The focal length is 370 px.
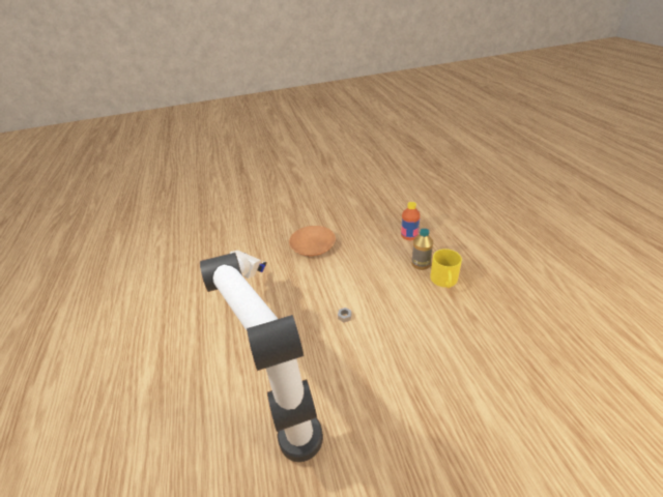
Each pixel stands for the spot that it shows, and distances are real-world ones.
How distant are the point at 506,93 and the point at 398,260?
1.87 m

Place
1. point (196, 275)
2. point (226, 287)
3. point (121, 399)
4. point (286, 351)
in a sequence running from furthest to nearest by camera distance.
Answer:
point (196, 275) → point (121, 399) → point (226, 287) → point (286, 351)

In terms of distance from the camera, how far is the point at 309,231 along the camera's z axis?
1.45 meters

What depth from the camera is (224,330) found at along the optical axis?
1129mm

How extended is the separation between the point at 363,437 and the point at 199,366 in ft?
1.59

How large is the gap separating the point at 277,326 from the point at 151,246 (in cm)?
103.5

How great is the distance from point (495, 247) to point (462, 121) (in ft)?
3.82

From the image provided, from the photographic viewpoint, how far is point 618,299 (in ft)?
3.67

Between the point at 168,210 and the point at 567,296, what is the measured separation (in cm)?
157.1

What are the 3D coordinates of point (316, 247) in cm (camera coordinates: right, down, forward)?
(-5.6, -0.2, 139.4)

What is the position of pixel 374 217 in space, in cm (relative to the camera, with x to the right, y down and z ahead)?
(17.5, -12.4, 152.3)

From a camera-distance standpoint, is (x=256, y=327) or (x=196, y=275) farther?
(x=196, y=275)

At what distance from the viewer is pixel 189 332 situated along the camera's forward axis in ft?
3.71

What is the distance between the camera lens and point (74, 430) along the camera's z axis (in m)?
0.92

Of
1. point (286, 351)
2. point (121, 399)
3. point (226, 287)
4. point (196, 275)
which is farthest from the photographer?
point (196, 275)

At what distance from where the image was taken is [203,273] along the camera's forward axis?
0.86 metres

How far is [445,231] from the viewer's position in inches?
56.07

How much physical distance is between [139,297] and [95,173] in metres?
1.12

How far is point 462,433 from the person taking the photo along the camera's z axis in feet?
2.80

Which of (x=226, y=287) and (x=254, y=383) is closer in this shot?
(x=226, y=287)

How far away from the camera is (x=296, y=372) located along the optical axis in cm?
70.1

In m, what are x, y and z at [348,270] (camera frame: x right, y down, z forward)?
(0.059, 0.077, 1.294)

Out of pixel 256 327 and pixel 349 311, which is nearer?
pixel 256 327
